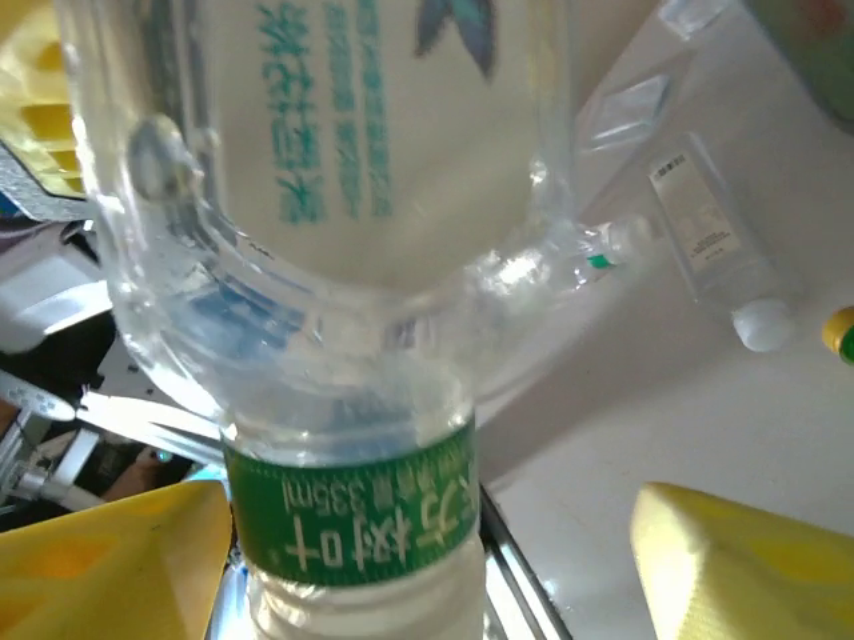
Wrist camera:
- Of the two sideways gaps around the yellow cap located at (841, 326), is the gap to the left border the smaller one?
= no
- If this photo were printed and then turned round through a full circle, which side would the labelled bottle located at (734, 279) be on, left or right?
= right
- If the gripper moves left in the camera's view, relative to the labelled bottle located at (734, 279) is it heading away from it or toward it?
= away from it
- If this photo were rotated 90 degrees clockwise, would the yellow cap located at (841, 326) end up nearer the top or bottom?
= bottom
